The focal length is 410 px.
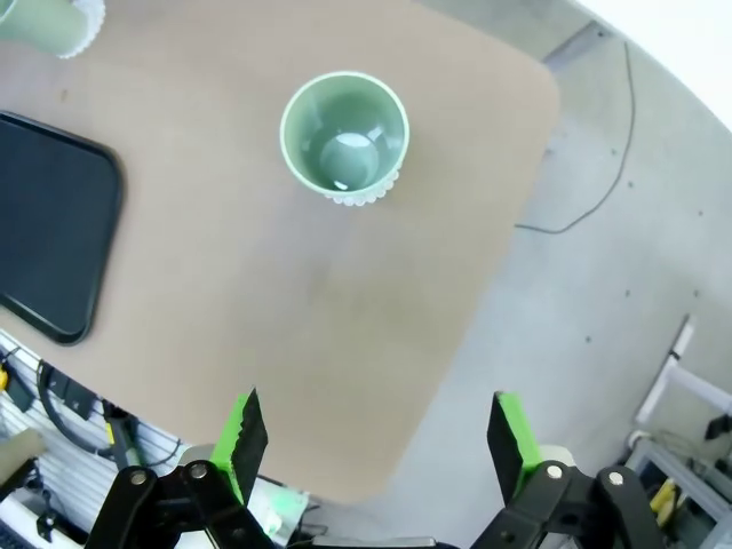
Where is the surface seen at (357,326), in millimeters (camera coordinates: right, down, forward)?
(-11, 43, 454)

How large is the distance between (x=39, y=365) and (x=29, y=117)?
1.478 ft

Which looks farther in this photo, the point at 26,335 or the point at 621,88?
the point at 621,88

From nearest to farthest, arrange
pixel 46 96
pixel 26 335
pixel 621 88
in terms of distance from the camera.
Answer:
pixel 46 96 < pixel 26 335 < pixel 621 88

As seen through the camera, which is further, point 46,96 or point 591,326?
point 591,326

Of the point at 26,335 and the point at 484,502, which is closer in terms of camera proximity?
the point at 26,335

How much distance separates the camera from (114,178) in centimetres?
41.8

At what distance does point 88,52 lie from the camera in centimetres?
38.8

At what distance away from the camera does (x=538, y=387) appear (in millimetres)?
1344

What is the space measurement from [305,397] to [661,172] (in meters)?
1.470

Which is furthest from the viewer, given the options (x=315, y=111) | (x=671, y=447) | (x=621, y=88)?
(x=671, y=447)

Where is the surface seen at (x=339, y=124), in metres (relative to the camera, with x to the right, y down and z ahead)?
(-0.027, -0.159, 0.383)

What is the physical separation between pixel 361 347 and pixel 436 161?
8.55 inches

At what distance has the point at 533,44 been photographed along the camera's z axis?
116.5 centimetres

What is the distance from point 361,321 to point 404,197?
0.465ft

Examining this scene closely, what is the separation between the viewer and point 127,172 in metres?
0.419

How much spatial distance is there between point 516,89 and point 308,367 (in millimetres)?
393

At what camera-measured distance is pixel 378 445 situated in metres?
0.481

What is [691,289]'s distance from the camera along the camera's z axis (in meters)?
1.289

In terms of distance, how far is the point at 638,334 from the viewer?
1317mm

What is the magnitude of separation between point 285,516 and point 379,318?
44.7cm

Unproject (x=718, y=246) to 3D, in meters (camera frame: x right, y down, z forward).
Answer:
(1.441, -0.169, 1.258)

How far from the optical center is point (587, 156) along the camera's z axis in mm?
1202
